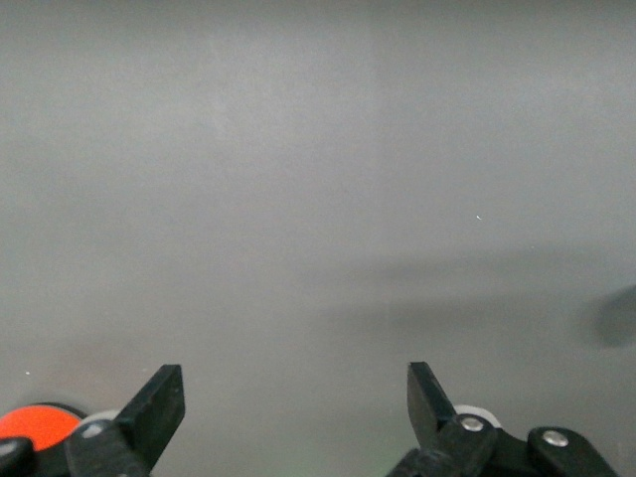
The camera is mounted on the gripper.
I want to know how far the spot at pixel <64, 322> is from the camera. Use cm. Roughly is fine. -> 58 cm
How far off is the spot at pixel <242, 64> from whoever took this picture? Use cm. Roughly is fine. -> 51 cm
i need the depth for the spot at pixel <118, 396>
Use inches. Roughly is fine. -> 24 in
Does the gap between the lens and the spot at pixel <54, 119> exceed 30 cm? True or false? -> true
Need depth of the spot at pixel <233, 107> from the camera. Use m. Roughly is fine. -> 0.52 m
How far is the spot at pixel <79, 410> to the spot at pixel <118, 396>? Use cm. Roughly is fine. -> 7 cm
